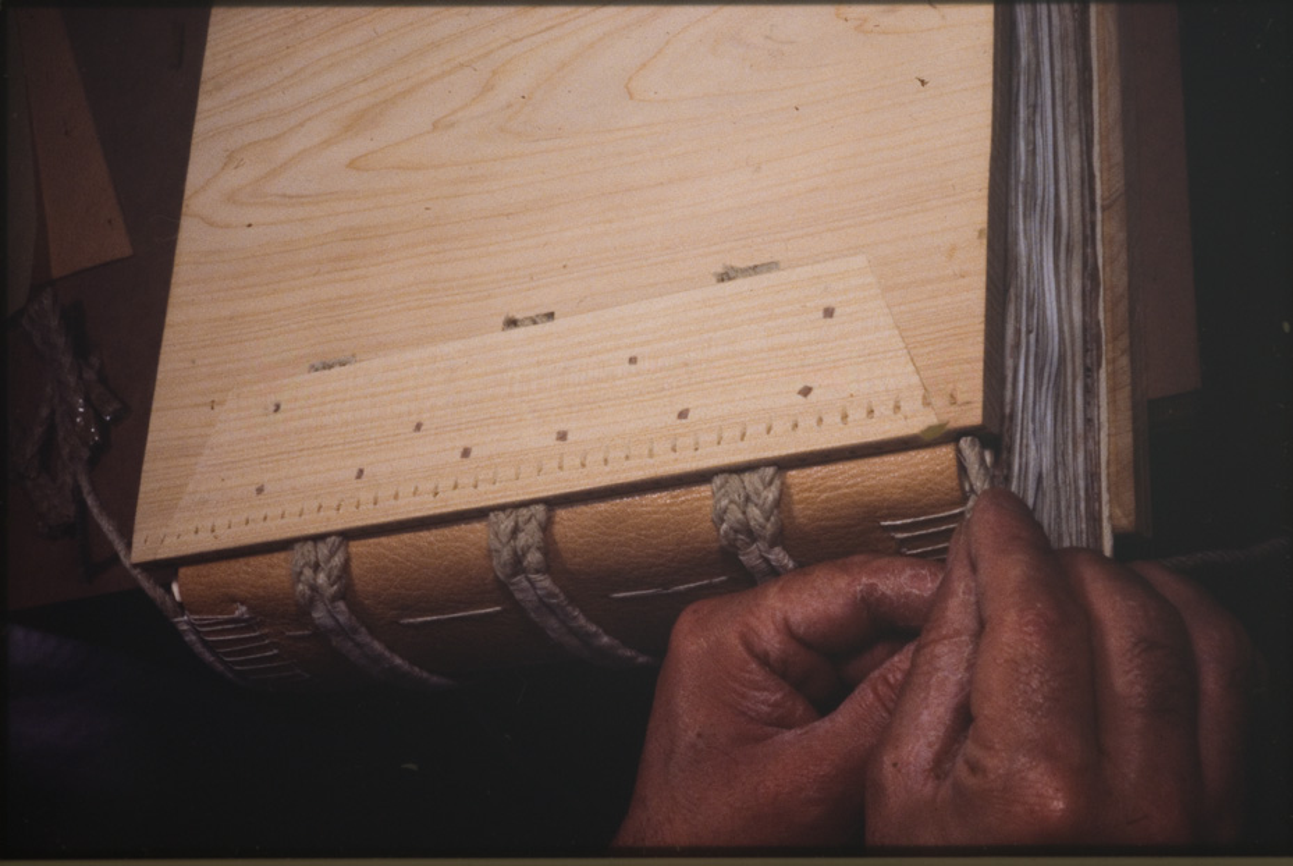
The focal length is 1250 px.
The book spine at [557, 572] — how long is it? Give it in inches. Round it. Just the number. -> 8
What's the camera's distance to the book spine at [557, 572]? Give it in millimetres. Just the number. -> 342
